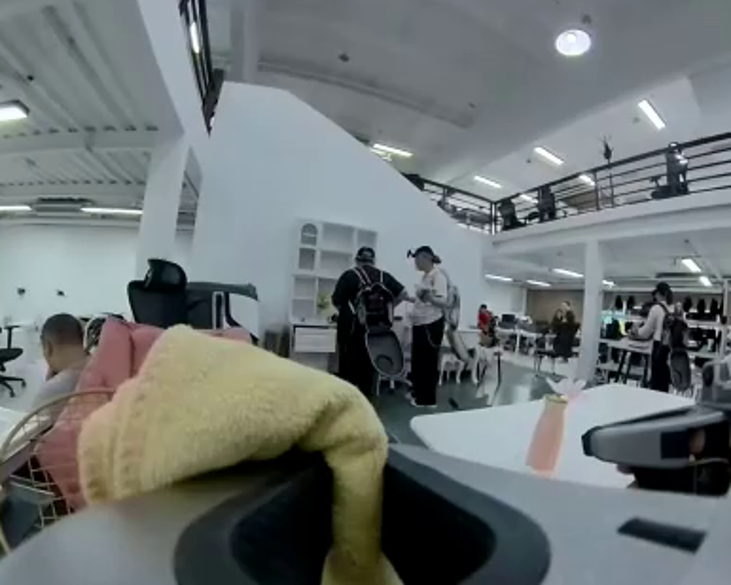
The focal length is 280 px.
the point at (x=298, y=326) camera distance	2.5 m.
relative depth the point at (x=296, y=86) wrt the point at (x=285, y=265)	2.8 m.
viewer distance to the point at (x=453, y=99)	6.2 m.
